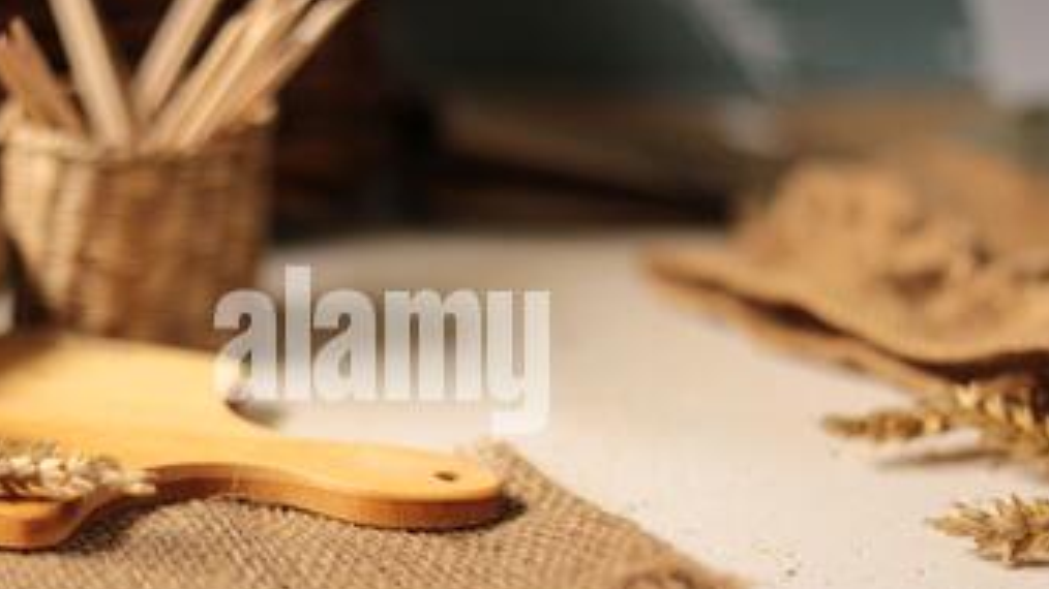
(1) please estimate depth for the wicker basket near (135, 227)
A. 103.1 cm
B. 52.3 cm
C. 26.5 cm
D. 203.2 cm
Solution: A
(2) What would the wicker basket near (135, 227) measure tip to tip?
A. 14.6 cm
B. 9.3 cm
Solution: B
